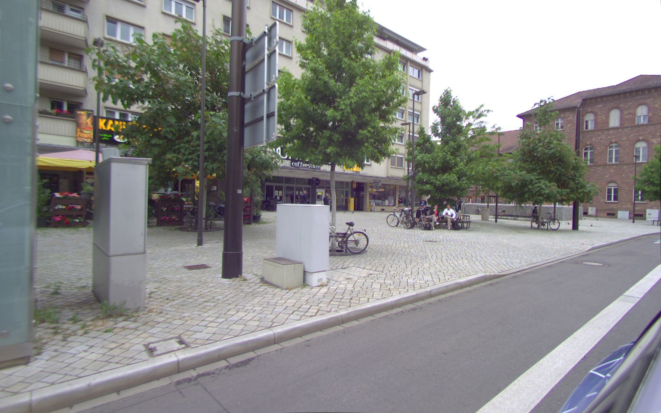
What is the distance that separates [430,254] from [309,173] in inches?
861

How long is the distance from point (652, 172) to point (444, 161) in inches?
1082

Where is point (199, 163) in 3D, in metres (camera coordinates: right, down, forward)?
(-4.33, -1.28, 11.70)

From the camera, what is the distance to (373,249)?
413 inches

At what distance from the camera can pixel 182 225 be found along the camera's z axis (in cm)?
1500

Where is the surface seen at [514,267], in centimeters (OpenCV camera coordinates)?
(454, 150, 823)

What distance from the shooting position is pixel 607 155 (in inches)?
1848

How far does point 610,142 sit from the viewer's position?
153 ft

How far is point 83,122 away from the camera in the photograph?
1931 cm

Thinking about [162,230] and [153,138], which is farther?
[162,230]

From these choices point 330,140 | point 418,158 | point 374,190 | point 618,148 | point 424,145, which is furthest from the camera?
point 618,148

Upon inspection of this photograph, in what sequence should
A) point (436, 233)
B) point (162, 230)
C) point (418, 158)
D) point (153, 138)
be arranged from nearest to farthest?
point (153, 138), point (162, 230), point (436, 233), point (418, 158)

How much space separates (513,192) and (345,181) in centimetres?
1760

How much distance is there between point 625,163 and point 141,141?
5718 centimetres

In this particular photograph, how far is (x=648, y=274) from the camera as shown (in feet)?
25.4

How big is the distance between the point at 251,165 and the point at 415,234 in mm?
7595

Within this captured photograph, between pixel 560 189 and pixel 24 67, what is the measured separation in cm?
2416

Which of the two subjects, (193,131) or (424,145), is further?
(424,145)

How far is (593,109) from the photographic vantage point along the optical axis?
48492 millimetres

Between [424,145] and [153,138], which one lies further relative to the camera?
[424,145]

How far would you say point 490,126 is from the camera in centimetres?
2772

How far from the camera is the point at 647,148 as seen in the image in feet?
159

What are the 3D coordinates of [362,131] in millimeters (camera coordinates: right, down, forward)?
(905, -1695, 8541)
